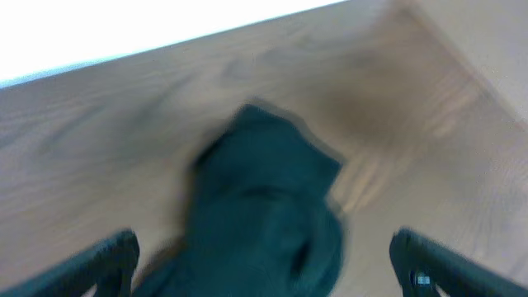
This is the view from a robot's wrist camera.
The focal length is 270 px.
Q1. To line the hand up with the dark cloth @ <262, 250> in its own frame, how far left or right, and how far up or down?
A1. left: 3 mm, down: 135 mm

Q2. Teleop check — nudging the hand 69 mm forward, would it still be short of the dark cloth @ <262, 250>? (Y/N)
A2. Y

